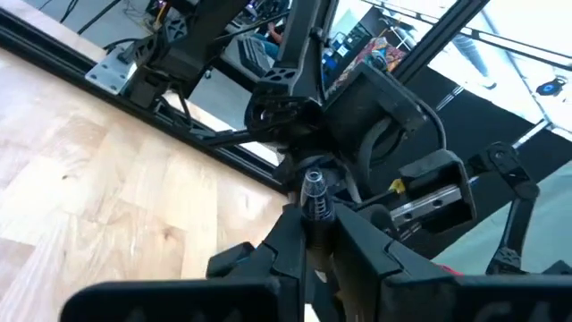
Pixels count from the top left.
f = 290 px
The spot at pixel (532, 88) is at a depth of 3.275 metres.
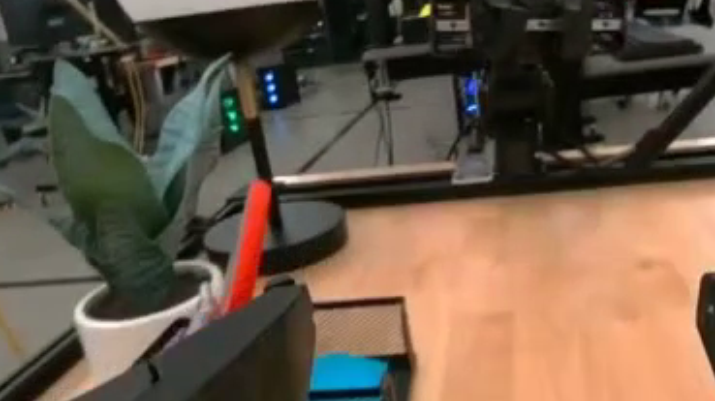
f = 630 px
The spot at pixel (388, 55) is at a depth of 1.260 metres.
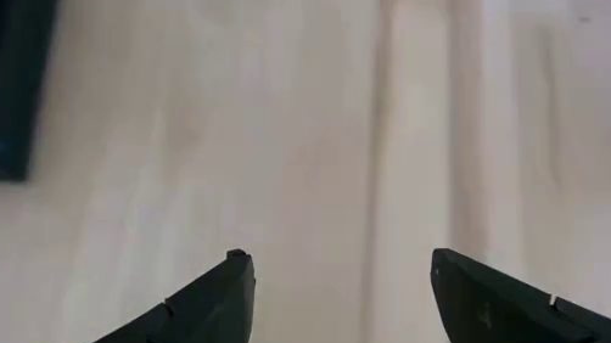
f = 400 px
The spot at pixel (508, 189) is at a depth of 0.233 metres.
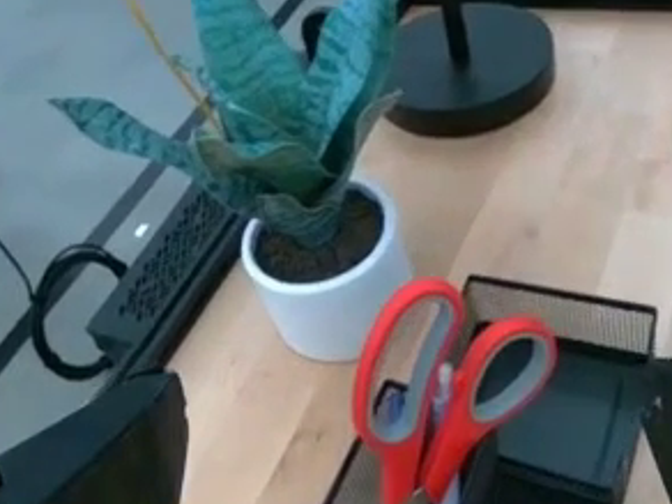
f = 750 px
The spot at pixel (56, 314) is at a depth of 1.809 metres.
